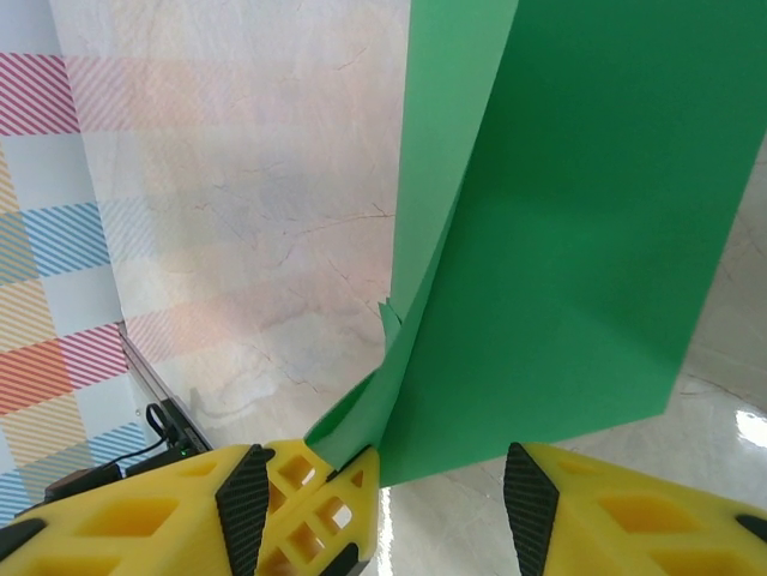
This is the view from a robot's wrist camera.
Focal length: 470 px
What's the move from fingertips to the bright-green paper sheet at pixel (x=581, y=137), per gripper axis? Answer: Right: 5 centimetres, up: 6 centimetres and forward: 4 centimetres
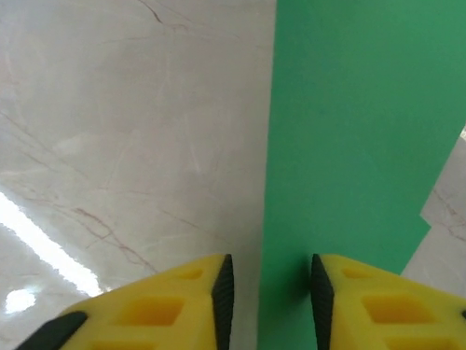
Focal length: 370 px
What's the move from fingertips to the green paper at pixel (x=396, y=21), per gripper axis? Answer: Right: 4 centimetres, up: 5 centimetres and forward: 6 centimetres
